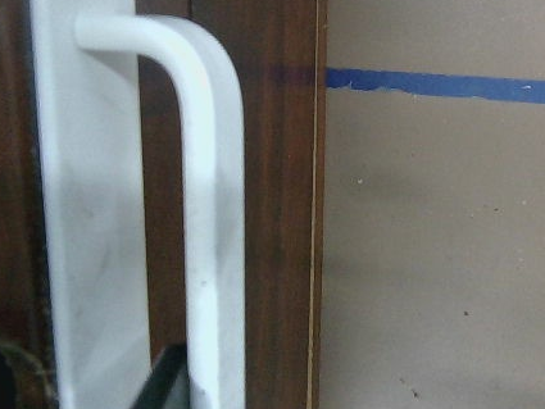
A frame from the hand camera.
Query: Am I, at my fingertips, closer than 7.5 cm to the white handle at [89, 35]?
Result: No
